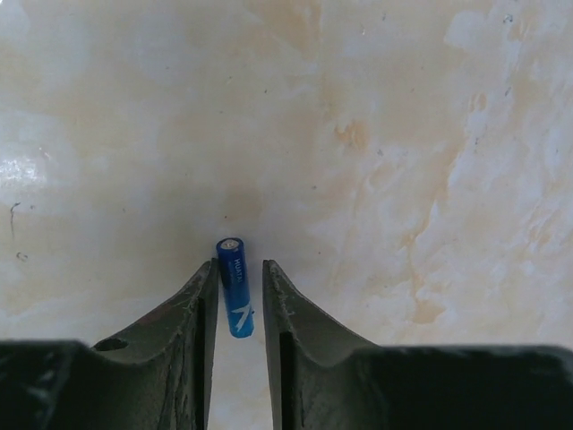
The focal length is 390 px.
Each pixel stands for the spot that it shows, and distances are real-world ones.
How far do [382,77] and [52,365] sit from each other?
0.458 feet

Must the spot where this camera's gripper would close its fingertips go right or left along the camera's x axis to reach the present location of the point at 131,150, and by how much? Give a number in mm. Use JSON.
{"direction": "left", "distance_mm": 32}

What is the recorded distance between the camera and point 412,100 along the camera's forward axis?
0.15 metres

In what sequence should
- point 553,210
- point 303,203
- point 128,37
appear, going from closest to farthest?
point 128,37
point 303,203
point 553,210

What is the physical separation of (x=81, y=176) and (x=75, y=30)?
42 mm

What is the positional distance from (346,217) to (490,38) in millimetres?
86

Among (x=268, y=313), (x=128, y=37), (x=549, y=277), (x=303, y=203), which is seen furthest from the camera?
(x=549, y=277)

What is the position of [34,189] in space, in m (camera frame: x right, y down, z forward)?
(-0.079, -0.008, 0.113)

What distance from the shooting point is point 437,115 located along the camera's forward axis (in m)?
0.16

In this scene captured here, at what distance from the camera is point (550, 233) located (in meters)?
0.22

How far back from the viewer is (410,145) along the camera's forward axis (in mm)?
161

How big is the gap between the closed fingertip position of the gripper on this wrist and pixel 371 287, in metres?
0.07

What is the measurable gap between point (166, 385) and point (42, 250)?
0.09 m

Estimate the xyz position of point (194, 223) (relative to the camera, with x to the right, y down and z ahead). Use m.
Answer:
(-0.034, 0.003, 0.139)

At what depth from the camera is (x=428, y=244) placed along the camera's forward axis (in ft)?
0.62

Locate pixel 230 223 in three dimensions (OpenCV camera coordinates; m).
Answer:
(-0.021, 0.003, 0.144)

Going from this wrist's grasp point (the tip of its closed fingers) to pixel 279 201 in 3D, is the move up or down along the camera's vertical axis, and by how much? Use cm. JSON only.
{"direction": "up", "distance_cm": 2.7}

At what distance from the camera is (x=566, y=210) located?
21.7cm

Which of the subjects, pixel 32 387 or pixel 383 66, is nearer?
pixel 32 387

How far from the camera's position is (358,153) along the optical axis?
153 millimetres

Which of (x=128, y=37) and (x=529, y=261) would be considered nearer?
(x=128, y=37)

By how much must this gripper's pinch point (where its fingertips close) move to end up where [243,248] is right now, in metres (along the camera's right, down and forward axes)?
(0.002, -0.009, 0.001)

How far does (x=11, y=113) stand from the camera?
103 millimetres

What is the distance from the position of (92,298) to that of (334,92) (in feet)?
0.38

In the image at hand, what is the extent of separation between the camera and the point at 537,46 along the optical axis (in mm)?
164

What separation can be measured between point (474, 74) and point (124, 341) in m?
0.16

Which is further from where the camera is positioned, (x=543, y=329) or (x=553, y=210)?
(x=543, y=329)
